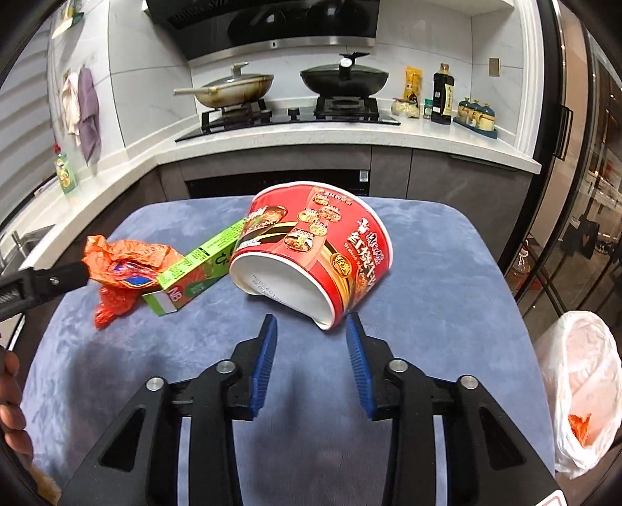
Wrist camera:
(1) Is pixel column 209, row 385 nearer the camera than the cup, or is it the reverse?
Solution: pixel column 209, row 385
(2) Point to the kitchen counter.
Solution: column 350, row 136
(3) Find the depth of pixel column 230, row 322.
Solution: 225 mm
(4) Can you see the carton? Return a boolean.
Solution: true
